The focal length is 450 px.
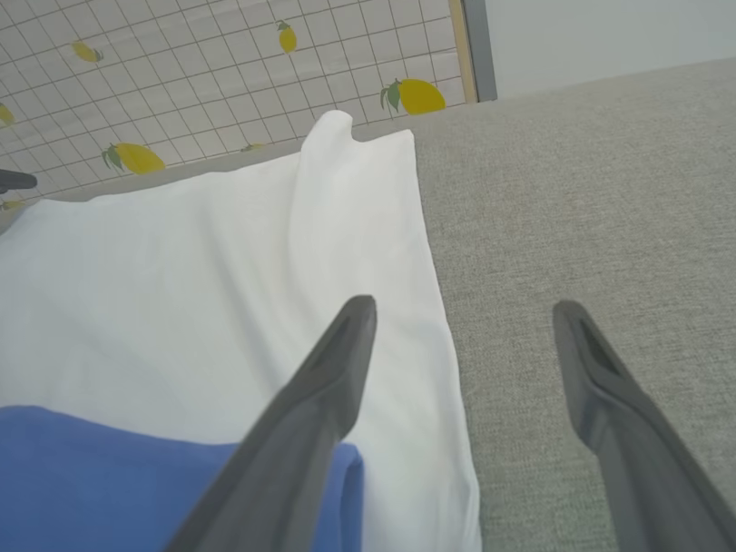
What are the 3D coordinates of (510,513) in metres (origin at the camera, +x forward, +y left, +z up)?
(0.122, -0.040, -0.067)

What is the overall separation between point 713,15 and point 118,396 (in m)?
1.16

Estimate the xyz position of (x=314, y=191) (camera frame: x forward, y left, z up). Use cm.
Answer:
(26.8, 2.9, 4.9)

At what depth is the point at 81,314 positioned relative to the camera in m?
0.26

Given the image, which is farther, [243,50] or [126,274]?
[243,50]

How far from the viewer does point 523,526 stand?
11.9cm

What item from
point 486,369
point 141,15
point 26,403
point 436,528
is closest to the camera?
point 436,528

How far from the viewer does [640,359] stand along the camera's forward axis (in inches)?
5.40

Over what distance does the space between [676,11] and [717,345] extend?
101.5 centimetres

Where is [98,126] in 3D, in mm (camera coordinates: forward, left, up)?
(951, 511, 288)

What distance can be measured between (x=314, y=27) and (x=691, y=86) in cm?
65.9

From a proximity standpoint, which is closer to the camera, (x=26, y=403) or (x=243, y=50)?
(x=26, y=403)

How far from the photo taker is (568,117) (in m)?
0.29

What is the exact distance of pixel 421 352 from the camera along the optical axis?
16.9 cm

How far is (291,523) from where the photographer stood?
0.218 feet

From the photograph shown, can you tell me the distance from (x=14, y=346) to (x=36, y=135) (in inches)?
36.02

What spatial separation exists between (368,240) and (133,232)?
172 millimetres

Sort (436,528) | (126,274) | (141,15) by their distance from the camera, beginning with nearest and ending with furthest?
1. (436,528)
2. (126,274)
3. (141,15)

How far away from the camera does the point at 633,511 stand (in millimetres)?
62

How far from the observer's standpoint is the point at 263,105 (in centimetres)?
88.4

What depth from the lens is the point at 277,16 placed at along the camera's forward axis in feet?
2.56

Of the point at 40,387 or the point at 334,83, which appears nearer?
the point at 40,387

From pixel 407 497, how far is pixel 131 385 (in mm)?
132
